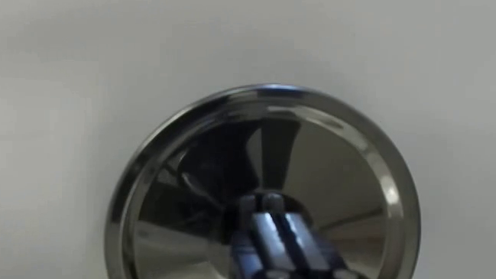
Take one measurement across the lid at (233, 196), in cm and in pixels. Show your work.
True span ≈ 9.9 cm
Endpoints: (109, 206), (414, 184)
Span in the image = √((414 - 109)² + (206 - 184)²) = 306 px
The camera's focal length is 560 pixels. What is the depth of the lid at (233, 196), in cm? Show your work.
Distance from the camera = focal length · true span / span in the image = 560 · 9.9 / 306 = 18.1 cm
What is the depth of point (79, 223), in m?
0.198
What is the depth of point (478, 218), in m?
0.196
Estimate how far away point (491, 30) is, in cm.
18.0
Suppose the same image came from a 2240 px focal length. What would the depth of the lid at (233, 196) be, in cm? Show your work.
Distance from the camera = focal length · true span / span in the image = 2240 · 9.9 / 306 = 72.5 cm
